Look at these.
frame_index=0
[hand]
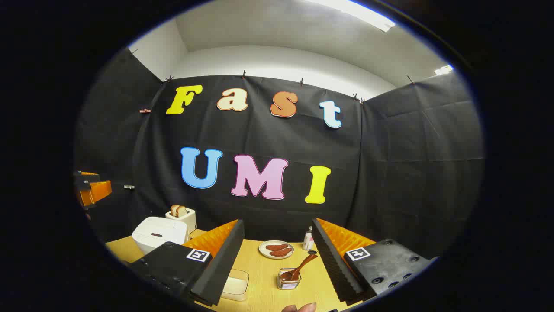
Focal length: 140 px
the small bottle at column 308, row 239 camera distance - 63.4 cm
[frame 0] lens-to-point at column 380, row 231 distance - 60.2 cm
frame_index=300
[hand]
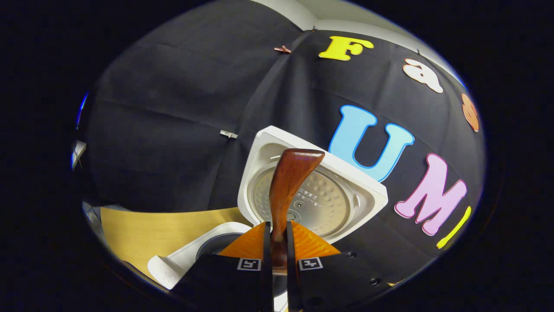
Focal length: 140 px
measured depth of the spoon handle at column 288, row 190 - 10.2 cm
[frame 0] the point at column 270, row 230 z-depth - 85.7 cm
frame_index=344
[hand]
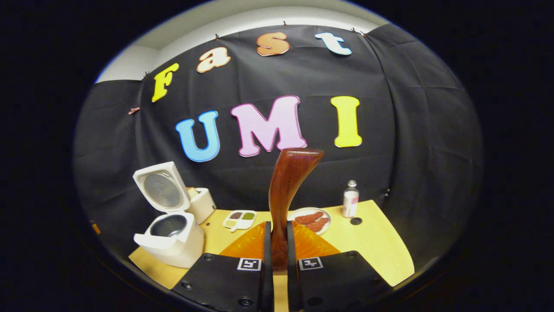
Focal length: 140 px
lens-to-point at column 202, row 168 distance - 78.3 cm
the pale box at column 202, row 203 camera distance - 65.2 cm
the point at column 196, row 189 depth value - 72.9 cm
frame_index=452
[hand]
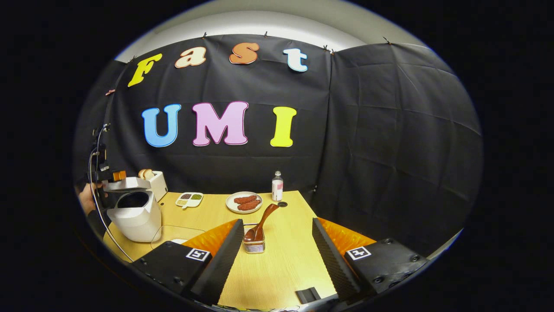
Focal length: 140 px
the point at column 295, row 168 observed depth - 99.5 cm
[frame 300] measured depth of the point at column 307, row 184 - 20.2 cm
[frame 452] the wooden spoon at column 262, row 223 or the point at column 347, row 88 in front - The wooden spoon at column 262, row 223
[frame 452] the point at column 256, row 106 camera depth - 81.9 cm
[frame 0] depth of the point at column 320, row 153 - 97.1 cm
